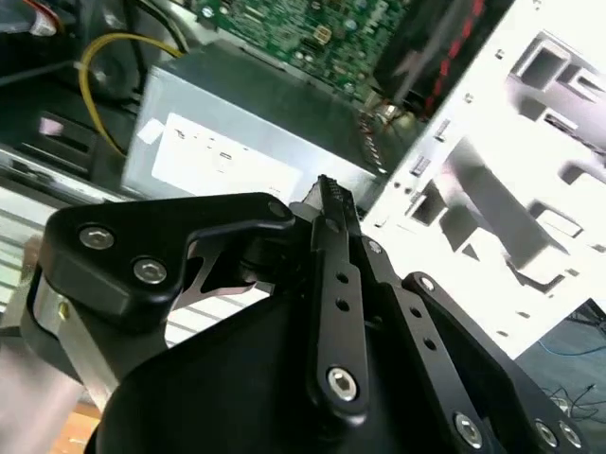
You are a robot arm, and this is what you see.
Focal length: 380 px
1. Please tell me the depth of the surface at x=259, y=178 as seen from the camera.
8.8 inches.
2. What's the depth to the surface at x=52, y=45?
11.4 inches.
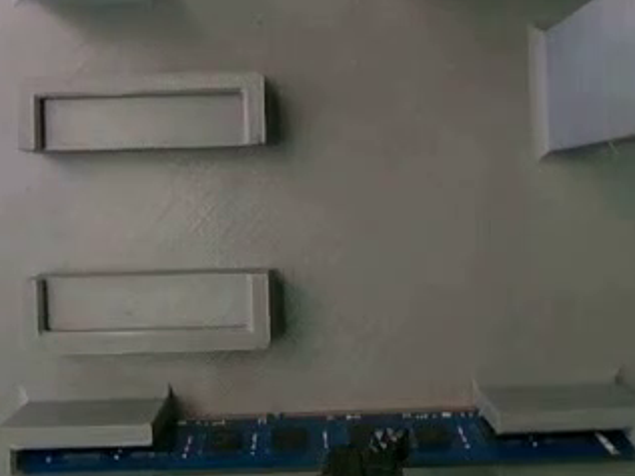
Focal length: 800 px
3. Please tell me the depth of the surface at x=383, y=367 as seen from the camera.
7.8 inches.
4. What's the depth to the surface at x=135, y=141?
7.3 inches.
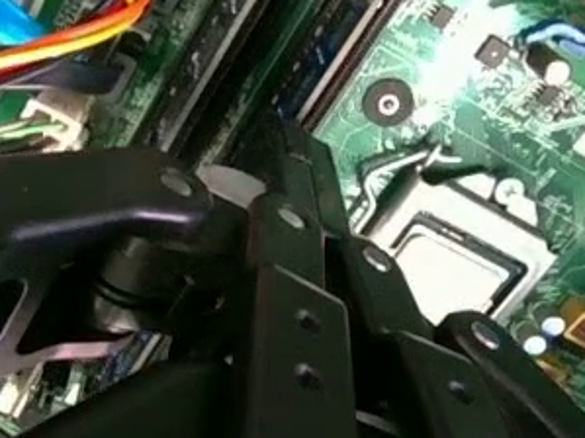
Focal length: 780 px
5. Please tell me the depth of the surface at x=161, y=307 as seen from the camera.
4.5 inches.
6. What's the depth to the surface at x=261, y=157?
6.1 inches.
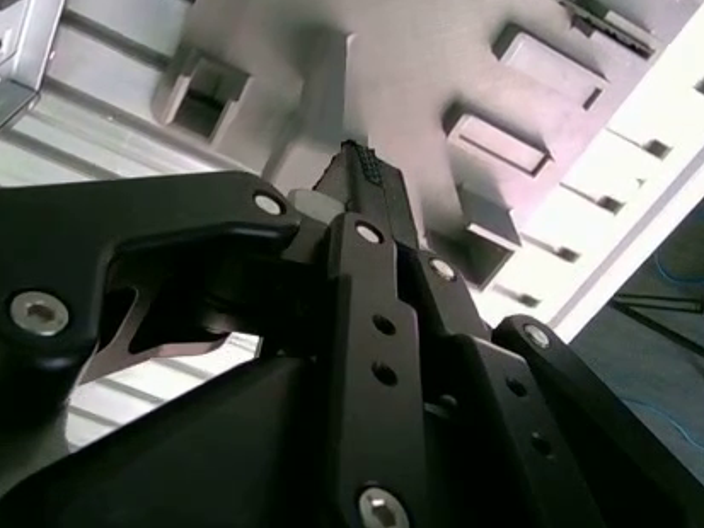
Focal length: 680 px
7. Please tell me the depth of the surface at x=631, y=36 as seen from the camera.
12.1 inches.
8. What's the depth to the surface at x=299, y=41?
13.0 inches.
